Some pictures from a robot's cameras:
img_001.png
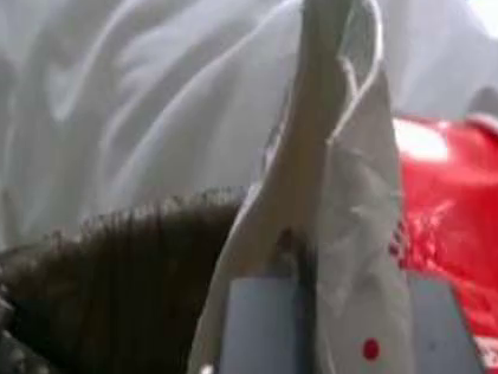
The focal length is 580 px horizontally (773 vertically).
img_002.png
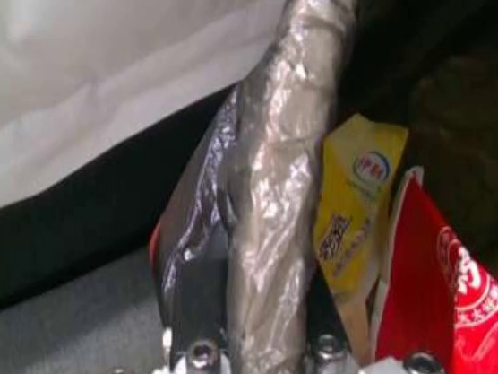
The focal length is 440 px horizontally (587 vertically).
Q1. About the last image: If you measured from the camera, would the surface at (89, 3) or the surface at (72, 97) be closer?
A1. surface at (89, 3)

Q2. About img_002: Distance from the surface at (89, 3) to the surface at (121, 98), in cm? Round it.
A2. 5

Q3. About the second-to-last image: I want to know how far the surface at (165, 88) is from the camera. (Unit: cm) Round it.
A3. 33

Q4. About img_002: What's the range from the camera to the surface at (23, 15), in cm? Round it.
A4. 15

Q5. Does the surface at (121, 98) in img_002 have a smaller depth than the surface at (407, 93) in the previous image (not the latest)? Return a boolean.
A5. true

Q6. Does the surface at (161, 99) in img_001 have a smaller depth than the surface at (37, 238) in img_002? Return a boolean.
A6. false

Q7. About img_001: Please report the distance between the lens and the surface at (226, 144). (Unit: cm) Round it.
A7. 31

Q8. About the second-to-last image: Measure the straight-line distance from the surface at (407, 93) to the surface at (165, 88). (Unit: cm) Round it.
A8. 13

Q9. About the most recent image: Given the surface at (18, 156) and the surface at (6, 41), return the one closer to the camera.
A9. surface at (6, 41)

